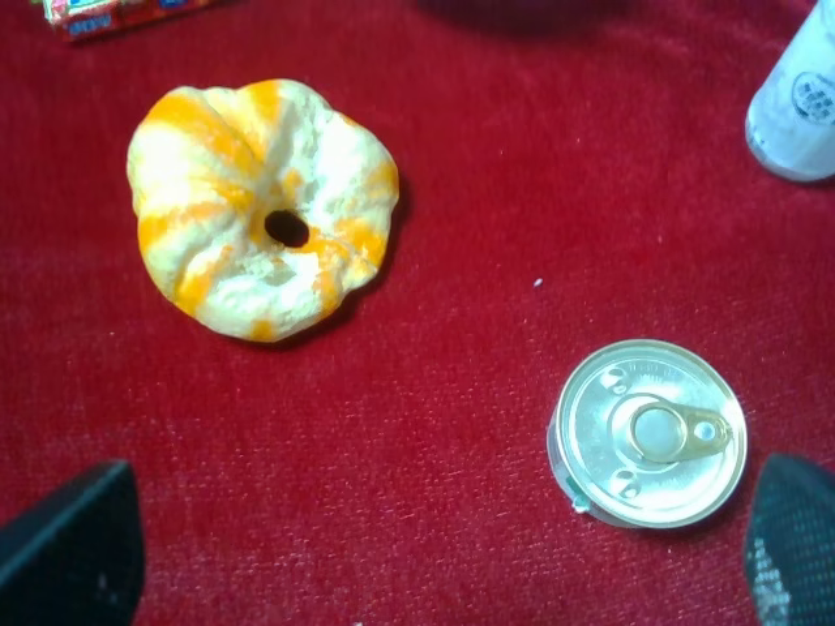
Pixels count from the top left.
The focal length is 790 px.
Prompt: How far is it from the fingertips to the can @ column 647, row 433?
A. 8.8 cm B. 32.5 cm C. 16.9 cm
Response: C

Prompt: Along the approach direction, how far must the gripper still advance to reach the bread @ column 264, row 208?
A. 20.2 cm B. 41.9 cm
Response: A

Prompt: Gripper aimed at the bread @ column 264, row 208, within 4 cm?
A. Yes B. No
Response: B

